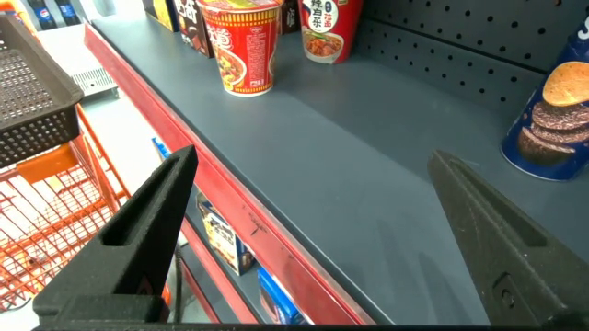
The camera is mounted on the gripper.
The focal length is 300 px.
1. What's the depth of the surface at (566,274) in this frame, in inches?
About 2.7 inches.
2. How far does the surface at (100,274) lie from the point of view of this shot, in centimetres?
It's 6.8 centimetres away.
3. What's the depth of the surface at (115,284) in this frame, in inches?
It's about 2.6 inches away.
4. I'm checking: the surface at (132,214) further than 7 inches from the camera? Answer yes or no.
No
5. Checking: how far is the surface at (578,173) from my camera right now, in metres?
Approximately 0.243 metres.
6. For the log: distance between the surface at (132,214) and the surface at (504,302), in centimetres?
Best guess: 10.6 centimetres.
